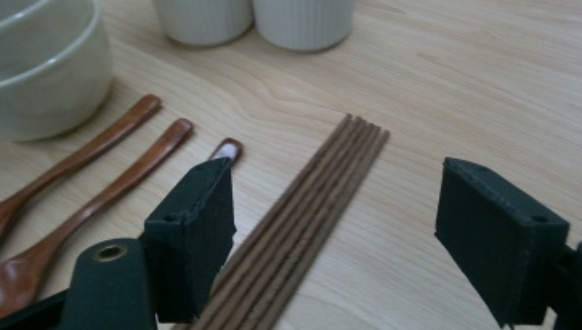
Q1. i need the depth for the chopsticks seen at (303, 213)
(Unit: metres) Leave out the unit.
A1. 0.20

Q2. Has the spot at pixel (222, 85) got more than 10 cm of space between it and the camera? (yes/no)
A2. Yes

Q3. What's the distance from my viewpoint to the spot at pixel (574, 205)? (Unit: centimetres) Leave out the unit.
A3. 20

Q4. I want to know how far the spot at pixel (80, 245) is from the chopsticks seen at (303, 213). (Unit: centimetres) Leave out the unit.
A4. 12

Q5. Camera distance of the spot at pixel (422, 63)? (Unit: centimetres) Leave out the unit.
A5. 28

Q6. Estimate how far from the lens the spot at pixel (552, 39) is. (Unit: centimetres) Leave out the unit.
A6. 29

